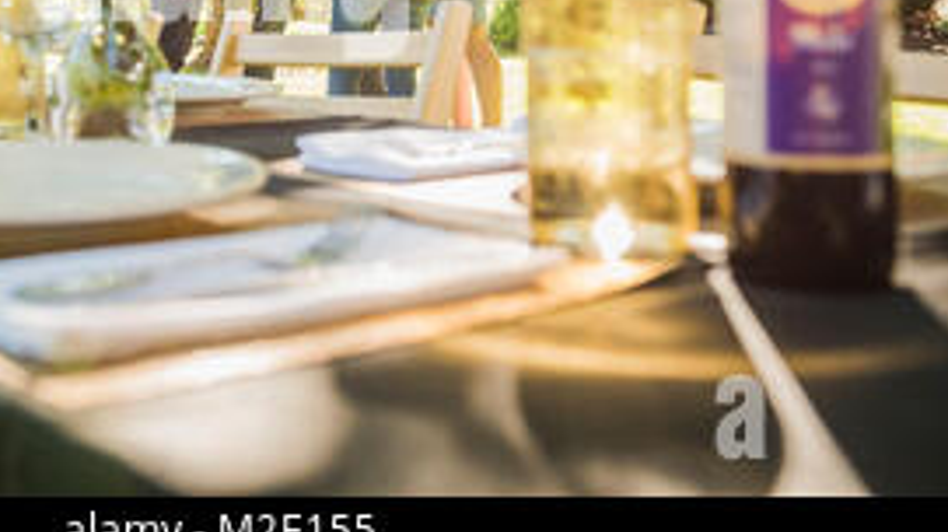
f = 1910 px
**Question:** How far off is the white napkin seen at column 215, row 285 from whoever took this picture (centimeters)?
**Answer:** approximately 75.3 cm

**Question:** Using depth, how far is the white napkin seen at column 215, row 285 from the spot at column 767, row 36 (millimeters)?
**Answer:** approximately 262 mm

